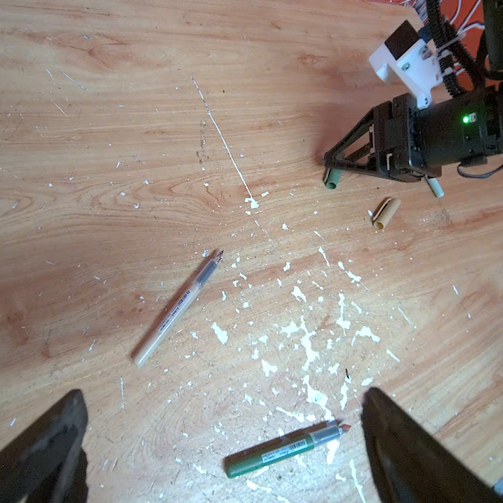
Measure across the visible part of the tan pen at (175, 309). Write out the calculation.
Real size: about 12.4 cm
Endpoints: (135, 363), (221, 251)
Size in pixels = sqrt((221 - 135)^2 + (363 - 251)^2) = 141 px
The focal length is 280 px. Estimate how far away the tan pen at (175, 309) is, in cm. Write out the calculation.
Distance from the camera = focal length * real size / size in pixels = 280 * 12.4 / 141 = 24.6 cm
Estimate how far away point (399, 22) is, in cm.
57.9
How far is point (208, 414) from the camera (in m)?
0.242
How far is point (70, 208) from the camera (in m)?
0.263
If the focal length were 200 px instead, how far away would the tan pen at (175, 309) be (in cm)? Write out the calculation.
Distance from the camera = focal length * real size / size in pixels = 200 * 12.4 / 141 = 17.6 cm
